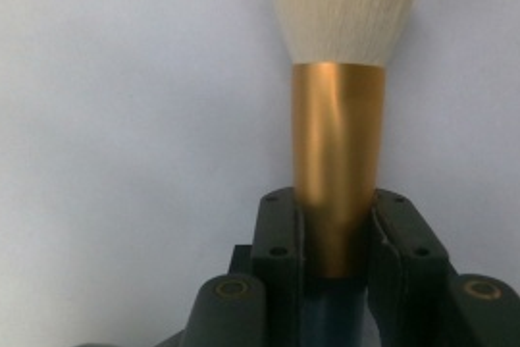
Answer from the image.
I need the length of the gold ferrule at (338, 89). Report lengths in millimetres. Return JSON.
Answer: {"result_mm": 41}
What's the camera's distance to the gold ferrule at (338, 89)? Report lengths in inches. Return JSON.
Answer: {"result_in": 3.0}
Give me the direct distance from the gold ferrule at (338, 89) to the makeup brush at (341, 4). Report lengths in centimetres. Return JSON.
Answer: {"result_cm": 1.5}
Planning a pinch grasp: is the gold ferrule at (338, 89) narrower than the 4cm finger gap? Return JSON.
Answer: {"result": true}
